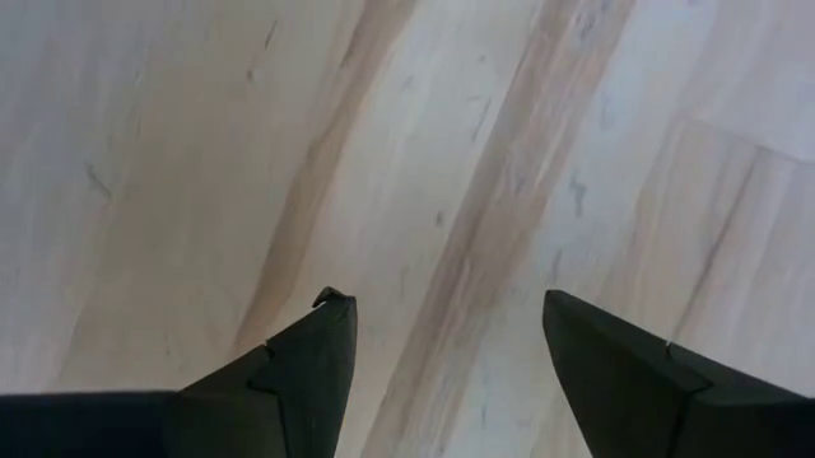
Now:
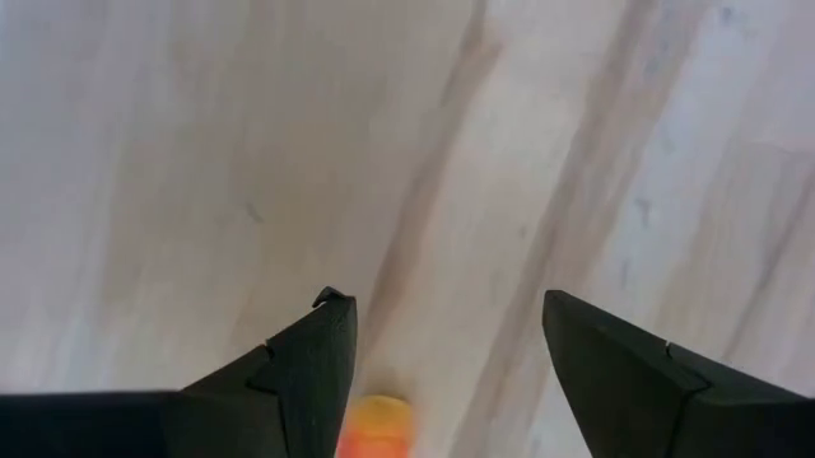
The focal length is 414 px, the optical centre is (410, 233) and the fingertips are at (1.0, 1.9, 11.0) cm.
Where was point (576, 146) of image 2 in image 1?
[503, 119]
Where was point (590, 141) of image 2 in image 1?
[519, 113]
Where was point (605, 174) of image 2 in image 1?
[536, 151]
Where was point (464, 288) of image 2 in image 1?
[367, 284]
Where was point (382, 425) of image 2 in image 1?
out of view
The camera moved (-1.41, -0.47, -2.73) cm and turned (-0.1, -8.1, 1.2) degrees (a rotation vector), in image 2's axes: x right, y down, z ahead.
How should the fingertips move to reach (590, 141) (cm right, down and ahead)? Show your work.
Match in image 1: (519, 113)
Lens distortion: small
With the camera's turn undone = (519, 113) rotated by (0.1, 8.1, -1.2) degrees = (582, 103)
Parallax in y = 103 − 141 = -38 px
Pixels from centre = 103 − 233 = -130 px
Depth = (focal length × move down − pixels from centre × move ahead) / parallax = (414 × (-0.47) − (-130) × (-2.73)) / (-38) = (-194.58 − 354.9) / (-38) = -549.48 / (-38) = 14.5 cm
Right of the camera = (x − centre x) × depth / focal length = (590 − 410) × 14.5 / 414 = 6.3 cm
Down from the camera = (y − centre y) × depth / focal length = (141 − 233) × 14.5 / 414 = -3.2 cm
From the fingertips = (right, down, depth) − fingertips = (6.3, -3.2, 14.5) − (1.0, 1.9, 11.0) = (5.3, -5.1, 3.5) cm
If I closed now, would that point be between the fingertips? no
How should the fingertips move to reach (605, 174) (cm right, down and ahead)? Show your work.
Match in image 1: (536, 151)
Lens distortion: small
With the camera's turn undone = (536, 151) rotated by (0.1, 8.1, -1.2) degrees = (601, 142)
Parallax in y = 142 − 174 = -32 px
Pixels from centre = 142 − 233 = -91 px
Depth = (focal length × move down − pixels from centre × move ahead) / parallax = (414 × (-0.47) − (-91) × (-2.73)) / (-32) = (-194.58 − 248.43) / (-32) = -443.01 / (-32) = 13.8 cm
Right of the camera = (x − centre x) × depth / focal length = (605 − 410) × 13.8 / 414 = 6.5 cm
Down from the camera = (y − centre y) × depth / focal length = (174 − 233) × 13.8 / 414 = -2.0 cm
From the fingertips = (right, down, depth) − fingertips = (6.5, -2.0, 13.8) − (1.0, 1.9, 11.0) = (5.5, -3.9, 2.8) cm
If I closed now, would that point be between the fingertips? no
